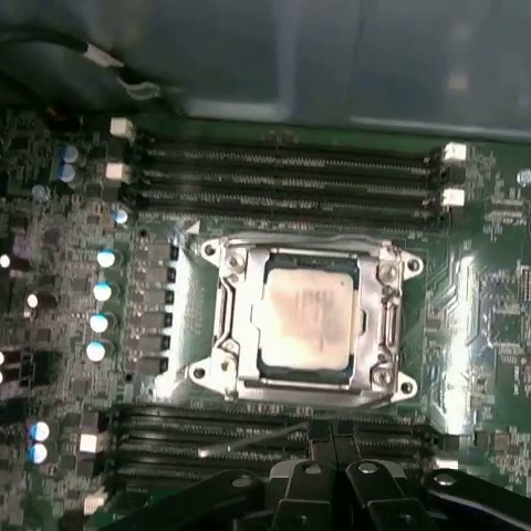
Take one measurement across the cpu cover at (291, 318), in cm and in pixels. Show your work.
Actual size: about 8.2 cm
Edges: (216, 315), (400, 324)
Size in the image = sqrt((400 - 216)^2 + (324 - 315)^2) = 184 px
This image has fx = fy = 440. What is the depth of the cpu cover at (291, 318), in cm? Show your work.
Distance from the camera = focal length * actual size / size in the image = 440 * 8.2 / 184 = 19.6 cm
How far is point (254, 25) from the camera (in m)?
0.143
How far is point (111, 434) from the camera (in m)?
0.183
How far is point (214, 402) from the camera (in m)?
0.197
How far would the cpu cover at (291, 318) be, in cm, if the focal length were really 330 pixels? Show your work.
Distance from the camera = focal length * actual size / size in the image = 330 * 8.2 / 184 = 14.7 cm
